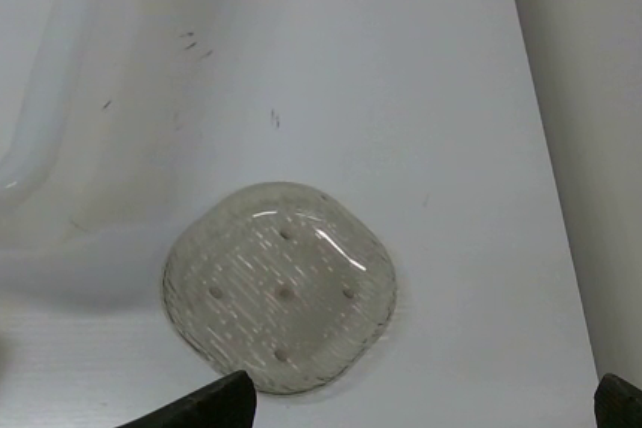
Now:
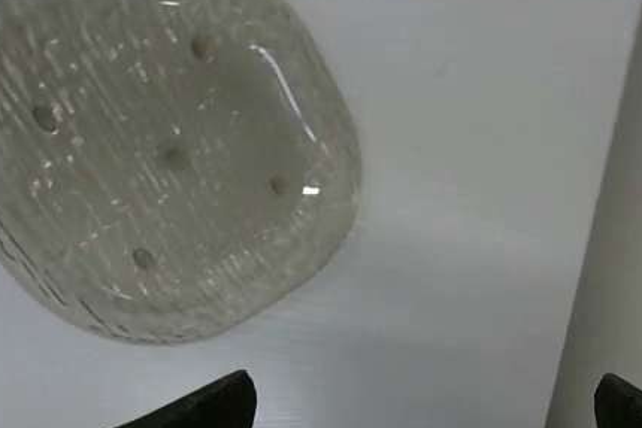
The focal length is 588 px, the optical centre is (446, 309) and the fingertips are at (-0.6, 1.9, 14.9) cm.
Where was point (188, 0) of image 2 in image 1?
[274, 212]
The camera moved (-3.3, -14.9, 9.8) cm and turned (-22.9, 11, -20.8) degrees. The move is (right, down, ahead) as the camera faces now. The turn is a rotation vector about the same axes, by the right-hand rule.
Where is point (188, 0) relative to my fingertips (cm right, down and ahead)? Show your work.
Same point in image 1: (274, 212)
Lens distortion: small
With the camera's turn undone = (274, 212) rotated by (22.9, -11, 20.8) degrees = (205, -180)
Parallax in y = -180 - 0 = -180 px
Pixels from centre = -180 - 309 = -489 px
Depth = (focal length · move down - pixels from centre · move ahead) / parallax = (588 · (-14.9) - (-489) · 9.8) / (-180) = (-8761.2 - (-4792.2)) / (-180) = -3969 / (-180) = 22.1 cm
Right of the camera ≈ -9.8 cm
Down from the camera ≈ -11.8 cm
From the fingertips = (right, down, depth) - fingertips = (-9.8, -11.8, 22.1) - (-0.6, 1.9, 14.9) = (-9.2, -13.7, 7.2) cm
Would the fingertips close on that exact spot? no
